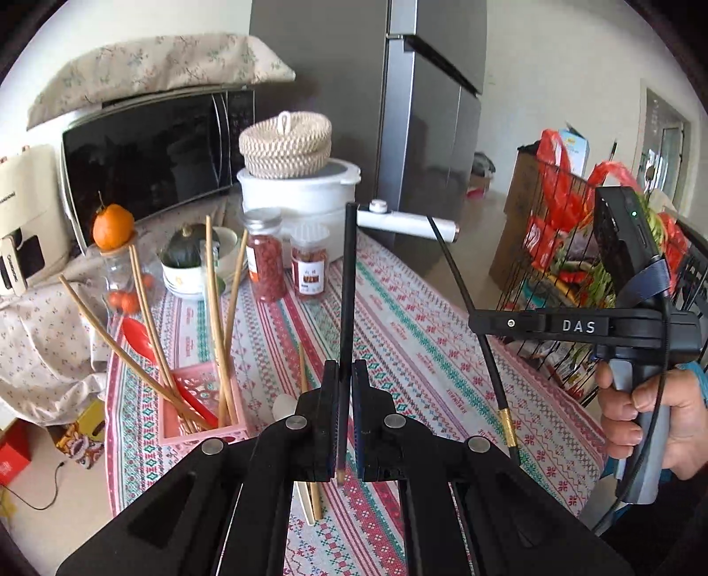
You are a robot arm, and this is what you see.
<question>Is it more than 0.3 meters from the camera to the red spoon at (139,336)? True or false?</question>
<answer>false</answer>
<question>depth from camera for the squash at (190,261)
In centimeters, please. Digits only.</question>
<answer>38.9</answer>
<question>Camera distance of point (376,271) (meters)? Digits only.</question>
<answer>0.534</answer>
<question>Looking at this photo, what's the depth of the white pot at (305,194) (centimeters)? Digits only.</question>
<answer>41.0</answer>
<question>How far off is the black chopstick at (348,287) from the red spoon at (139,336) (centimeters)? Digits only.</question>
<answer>19.7</answer>
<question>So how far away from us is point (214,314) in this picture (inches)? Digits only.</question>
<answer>8.1</answer>
